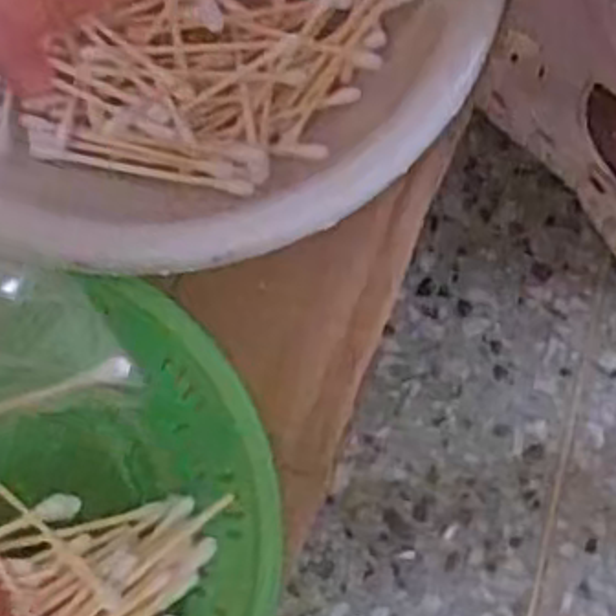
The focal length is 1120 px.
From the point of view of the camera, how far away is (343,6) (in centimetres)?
34.1

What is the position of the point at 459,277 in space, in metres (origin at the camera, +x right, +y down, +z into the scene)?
(0.109, -0.022, 0.791)

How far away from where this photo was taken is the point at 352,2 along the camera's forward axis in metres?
0.34

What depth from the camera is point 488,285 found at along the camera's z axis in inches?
31.07

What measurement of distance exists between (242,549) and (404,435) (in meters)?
0.47

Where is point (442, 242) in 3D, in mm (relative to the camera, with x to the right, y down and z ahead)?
(97, -47, 793)

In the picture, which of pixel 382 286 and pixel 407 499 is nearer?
pixel 382 286

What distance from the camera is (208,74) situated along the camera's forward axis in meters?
0.34

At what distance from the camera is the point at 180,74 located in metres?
0.34

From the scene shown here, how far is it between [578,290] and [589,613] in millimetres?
219

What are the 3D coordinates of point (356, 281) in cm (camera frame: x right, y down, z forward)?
(1.5, -0.8, 34.7)

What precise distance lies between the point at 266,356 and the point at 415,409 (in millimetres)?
441

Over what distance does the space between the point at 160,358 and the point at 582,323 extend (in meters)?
0.52

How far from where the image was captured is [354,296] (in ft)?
1.14

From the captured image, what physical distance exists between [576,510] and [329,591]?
0.17m

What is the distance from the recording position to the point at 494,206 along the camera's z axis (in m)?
0.79

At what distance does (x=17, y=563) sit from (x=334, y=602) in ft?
1.49

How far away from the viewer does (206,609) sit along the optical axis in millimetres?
315

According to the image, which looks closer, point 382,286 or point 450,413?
point 382,286

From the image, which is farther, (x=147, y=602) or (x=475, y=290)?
(x=475, y=290)

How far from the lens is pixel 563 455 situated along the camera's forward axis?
29.96 inches
